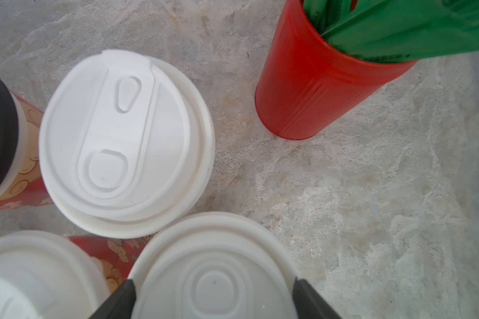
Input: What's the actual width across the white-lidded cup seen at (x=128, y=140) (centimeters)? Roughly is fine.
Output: ~8 centimeters
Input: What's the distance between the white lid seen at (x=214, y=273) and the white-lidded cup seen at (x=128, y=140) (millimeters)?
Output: ~67 millimeters
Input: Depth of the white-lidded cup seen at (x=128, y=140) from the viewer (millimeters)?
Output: ~99 millimeters
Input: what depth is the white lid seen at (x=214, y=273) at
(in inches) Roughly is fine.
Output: ~3 inches
